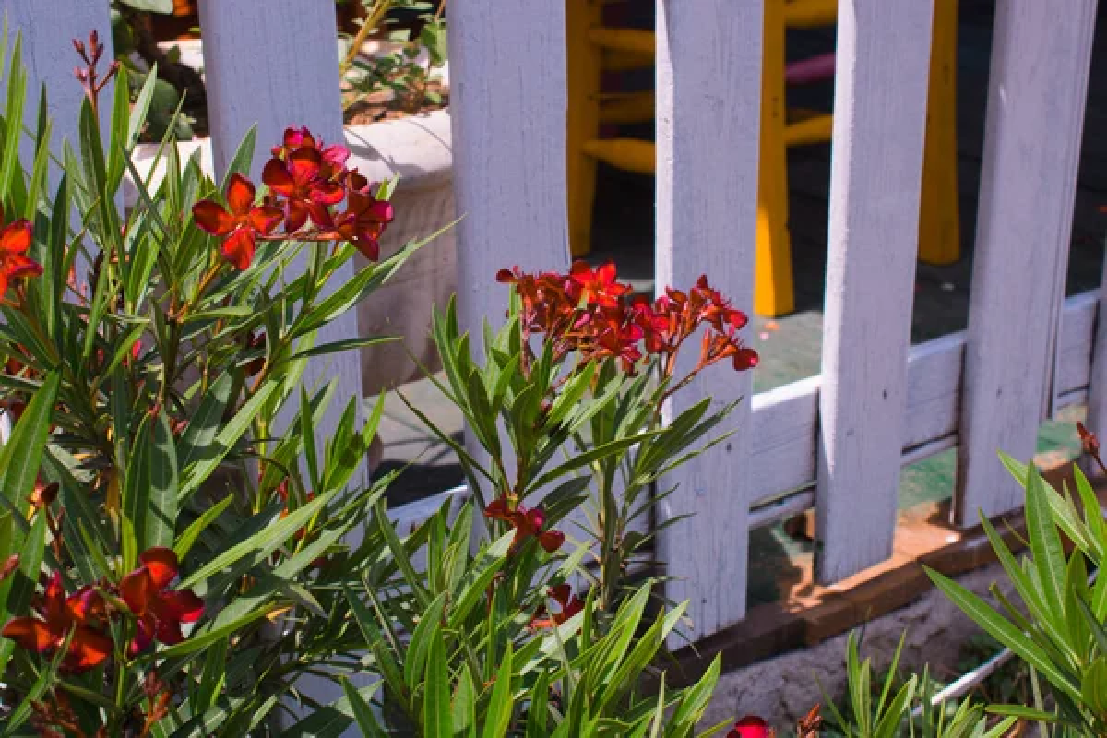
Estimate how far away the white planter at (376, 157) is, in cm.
242.2
